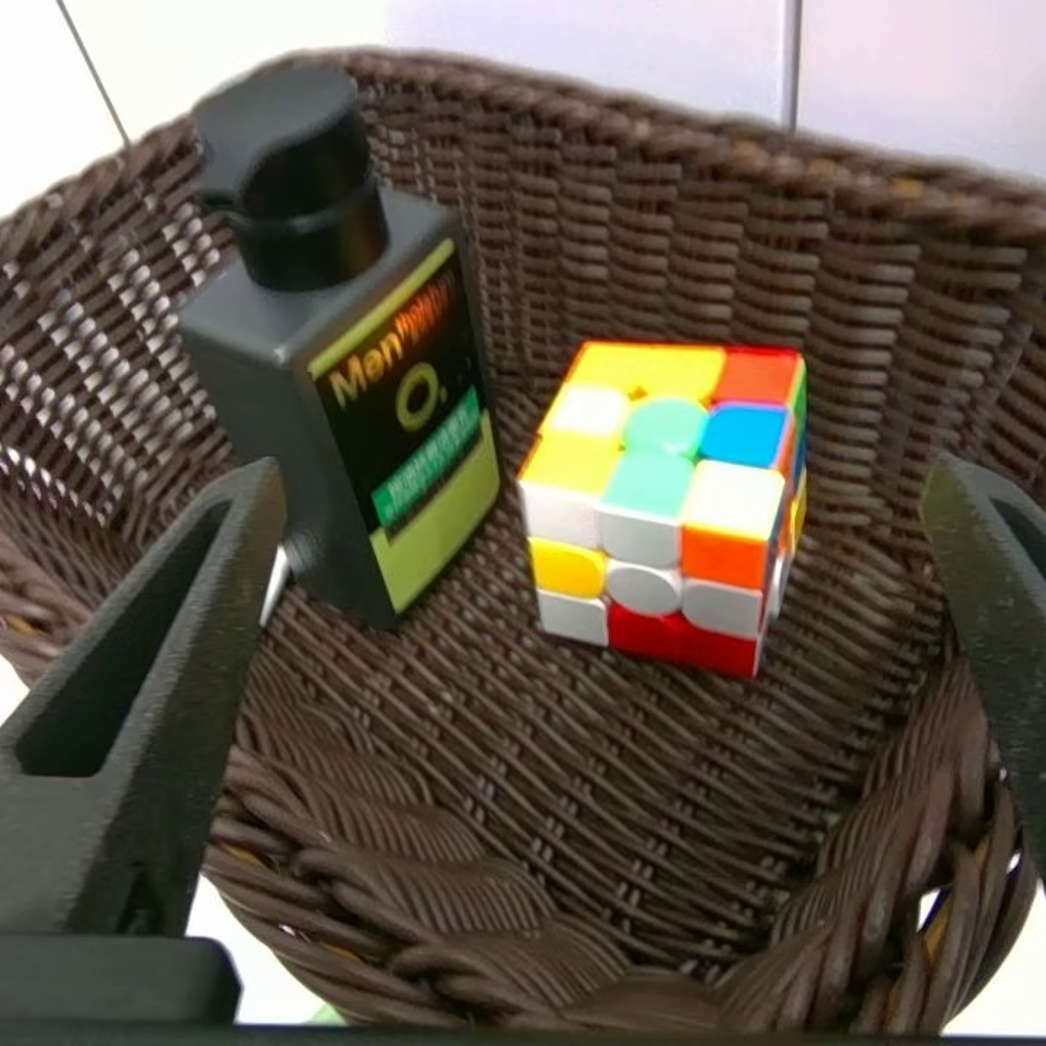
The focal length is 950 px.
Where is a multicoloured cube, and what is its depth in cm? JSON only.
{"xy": [663, 481], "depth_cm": 22.0}
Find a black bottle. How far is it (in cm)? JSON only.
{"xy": [327, 329], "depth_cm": 19.4}
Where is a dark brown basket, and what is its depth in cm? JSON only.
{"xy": [560, 837], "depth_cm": 22.4}
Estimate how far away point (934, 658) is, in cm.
23.4
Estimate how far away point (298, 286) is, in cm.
19.8
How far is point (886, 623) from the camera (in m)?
0.246
